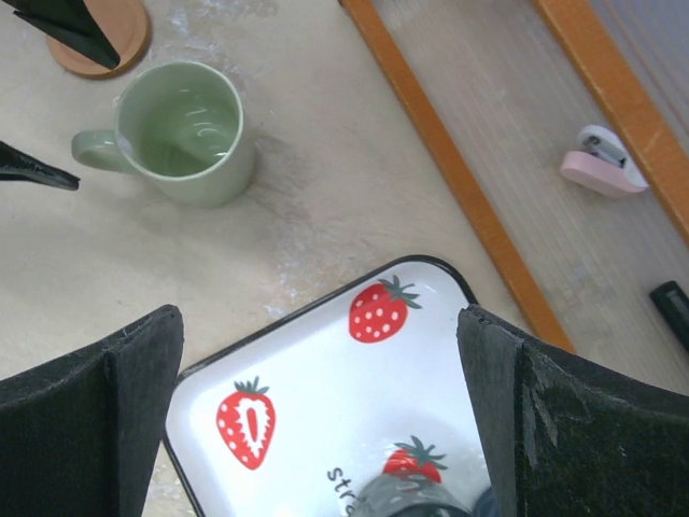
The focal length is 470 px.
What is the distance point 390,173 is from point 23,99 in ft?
1.072

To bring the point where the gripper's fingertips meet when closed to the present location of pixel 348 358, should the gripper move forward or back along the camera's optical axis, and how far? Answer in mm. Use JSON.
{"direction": "forward", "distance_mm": 227}

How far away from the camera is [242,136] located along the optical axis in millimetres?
317

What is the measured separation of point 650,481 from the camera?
0.209 feet

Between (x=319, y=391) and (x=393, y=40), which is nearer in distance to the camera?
(x=319, y=391)

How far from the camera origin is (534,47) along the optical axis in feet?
1.410

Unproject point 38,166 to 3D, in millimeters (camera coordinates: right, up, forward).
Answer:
(-180, 54, 265)

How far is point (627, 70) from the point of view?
0.841 feet

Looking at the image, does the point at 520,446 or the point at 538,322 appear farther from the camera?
the point at 538,322

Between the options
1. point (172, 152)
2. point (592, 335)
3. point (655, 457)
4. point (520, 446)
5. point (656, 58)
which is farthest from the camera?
point (592, 335)

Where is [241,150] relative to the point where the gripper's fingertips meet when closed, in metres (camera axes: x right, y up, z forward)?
(-0.065, 0.095, 0.182)

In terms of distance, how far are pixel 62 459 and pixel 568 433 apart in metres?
0.090

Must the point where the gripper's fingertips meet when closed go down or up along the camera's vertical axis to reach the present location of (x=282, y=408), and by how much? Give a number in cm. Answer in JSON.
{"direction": "down", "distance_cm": 10.1}

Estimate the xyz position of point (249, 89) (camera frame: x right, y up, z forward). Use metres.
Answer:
(-0.084, 0.148, 0.410)

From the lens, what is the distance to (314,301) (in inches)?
15.13

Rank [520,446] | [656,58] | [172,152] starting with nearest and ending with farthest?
[520,446]
[656,58]
[172,152]

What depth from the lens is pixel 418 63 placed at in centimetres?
42.0

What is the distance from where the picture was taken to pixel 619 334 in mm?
395

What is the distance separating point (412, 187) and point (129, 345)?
1.079ft

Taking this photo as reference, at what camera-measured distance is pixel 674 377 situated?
391 mm

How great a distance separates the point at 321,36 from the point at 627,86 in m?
0.263

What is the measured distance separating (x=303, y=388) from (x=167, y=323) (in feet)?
0.834

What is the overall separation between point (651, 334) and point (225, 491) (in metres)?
0.370

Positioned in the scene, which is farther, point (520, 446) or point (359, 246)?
point (359, 246)

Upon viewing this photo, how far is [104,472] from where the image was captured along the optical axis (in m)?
0.094

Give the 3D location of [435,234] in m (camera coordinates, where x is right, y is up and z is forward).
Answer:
(0.076, 0.020, 0.401)

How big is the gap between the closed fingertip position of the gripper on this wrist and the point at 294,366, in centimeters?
23.5
